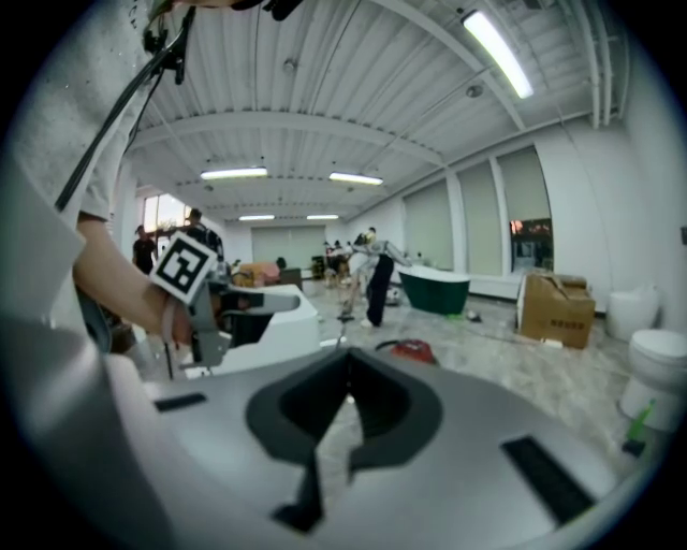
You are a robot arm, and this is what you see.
(1) Who's closer to the camera, the point at (271, 307) or the point at (362, 331)? Tell me briefly.
Solution: The point at (271, 307), it seems.
(2) Say the depth of the point at (295, 131). Tell me briefly.
Solution: Somewhere near 1.97 metres.
(3) From where this photo was taken, how far away is the point at (408, 352)? Tell me briefly.
Solution: Somewhere near 0.71 metres.
